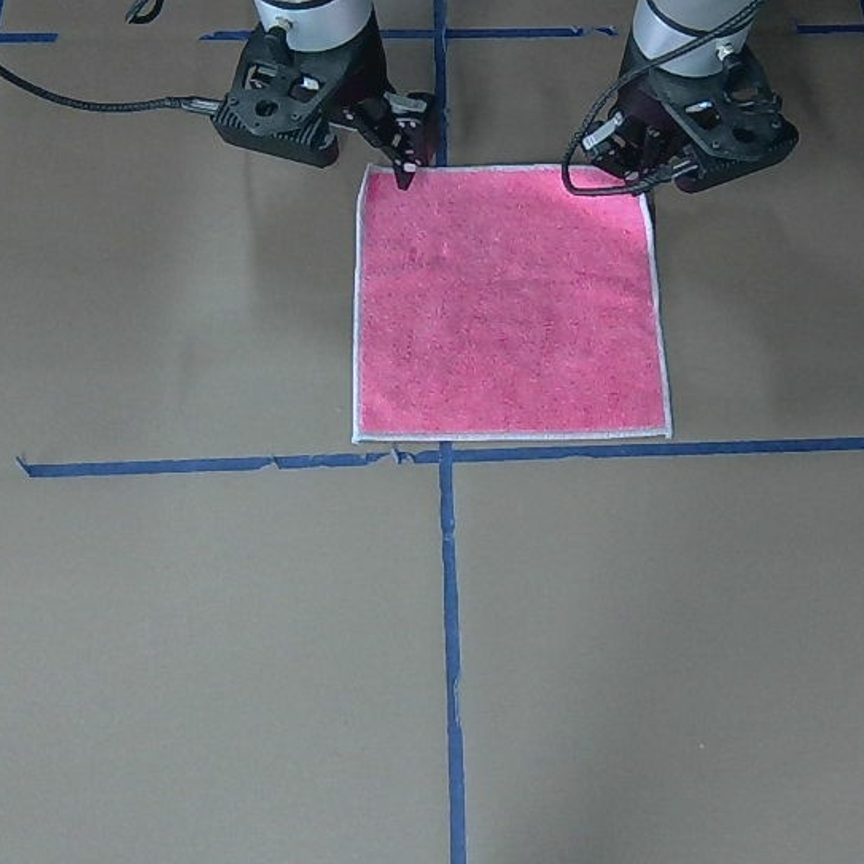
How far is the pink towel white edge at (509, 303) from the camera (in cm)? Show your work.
Real size ≈ 24.6 cm
Edges: (357, 303), (661, 303)
Size in pixels = 661 - 357 = 304 px
Focal length ≈ 1100 px
Distance = focal length · real size / size in pixels = 1100 · 24.6 / 304 = 89.0 cm
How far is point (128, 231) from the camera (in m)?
0.900
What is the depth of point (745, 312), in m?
0.893
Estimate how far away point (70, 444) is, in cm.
82.4
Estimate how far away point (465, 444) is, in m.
0.836
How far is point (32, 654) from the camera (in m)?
0.765
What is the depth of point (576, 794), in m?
0.746
